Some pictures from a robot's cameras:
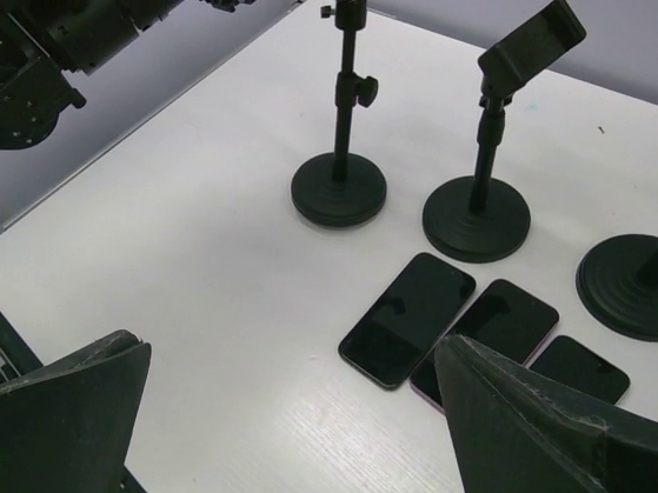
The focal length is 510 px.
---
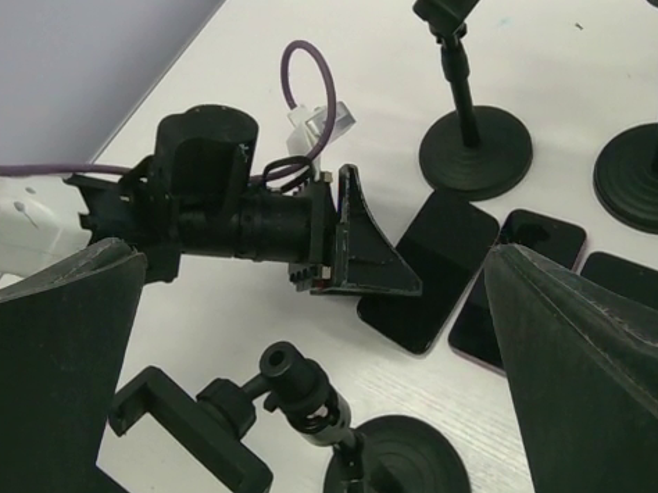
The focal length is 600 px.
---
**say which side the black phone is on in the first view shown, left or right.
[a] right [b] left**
a

